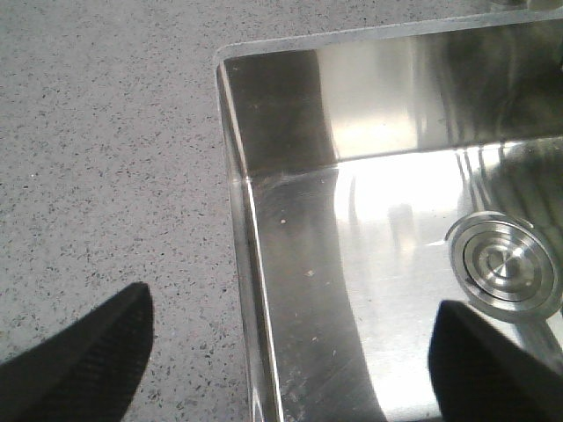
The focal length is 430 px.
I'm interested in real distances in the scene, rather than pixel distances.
Euclidean distance the spot at (102,399) to the spot at (160,141) = 10.2 in
Euclidean distance the spot at (62,163) to the spot at (354,127) = 12.7 in
Euclidean distance the spot at (97,275) to the spot at (181,97) = 6.1 in
depth of the spot at (181,97) = 13.8 in
